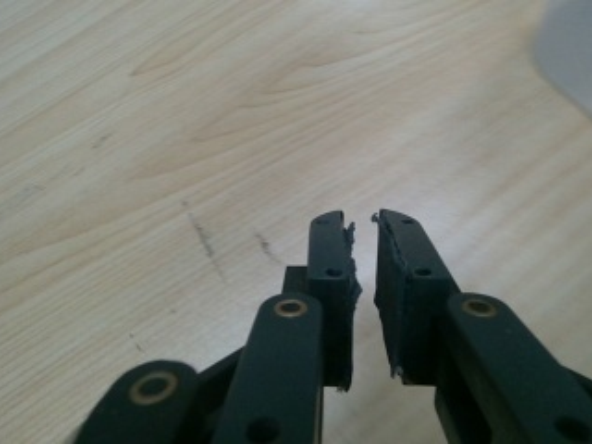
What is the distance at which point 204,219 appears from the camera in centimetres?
17.7

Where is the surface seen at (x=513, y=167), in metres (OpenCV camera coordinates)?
(0.089, -0.022, 0.158)

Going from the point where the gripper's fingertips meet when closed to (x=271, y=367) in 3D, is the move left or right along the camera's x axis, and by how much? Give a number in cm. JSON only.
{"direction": "left", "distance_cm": 2.0}

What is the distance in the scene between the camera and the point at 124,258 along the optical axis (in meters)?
0.177

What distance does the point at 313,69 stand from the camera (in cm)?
19.1

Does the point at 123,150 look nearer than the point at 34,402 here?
No

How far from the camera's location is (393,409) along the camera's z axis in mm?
138

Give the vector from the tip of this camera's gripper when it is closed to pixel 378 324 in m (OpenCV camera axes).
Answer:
(0.014, 0.031, 0.036)

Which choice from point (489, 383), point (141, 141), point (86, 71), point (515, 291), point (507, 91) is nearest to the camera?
point (489, 383)

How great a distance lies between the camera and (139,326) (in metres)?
0.166

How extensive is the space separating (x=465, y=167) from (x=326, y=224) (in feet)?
0.287

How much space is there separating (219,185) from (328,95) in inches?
2.56

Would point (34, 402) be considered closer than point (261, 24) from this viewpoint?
Yes

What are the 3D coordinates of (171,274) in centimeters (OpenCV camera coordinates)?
(-5.2, 2.2, 17.1)

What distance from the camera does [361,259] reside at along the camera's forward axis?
157 millimetres

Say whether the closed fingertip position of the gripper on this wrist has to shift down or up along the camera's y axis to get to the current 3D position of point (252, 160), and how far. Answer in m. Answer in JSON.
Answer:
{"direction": "up", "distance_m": 0.035}

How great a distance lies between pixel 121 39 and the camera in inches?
8.63

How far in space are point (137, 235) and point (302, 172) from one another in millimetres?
77

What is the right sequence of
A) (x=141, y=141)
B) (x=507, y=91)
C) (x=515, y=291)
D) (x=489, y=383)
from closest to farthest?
(x=489, y=383)
(x=515, y=291)
(x=507, y=91)
(x=141, y=141)

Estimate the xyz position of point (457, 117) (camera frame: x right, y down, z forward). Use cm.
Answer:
(7.0, -4.5, 16.9)

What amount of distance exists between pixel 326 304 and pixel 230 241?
9.8cm

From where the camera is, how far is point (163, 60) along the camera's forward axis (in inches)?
8.24

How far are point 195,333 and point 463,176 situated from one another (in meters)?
0.125

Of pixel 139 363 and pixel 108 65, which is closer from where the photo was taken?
pixel 139 363

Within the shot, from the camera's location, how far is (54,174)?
0.198 meters

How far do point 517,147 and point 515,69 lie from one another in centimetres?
3.9

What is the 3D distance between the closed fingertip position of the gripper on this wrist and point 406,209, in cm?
5.7
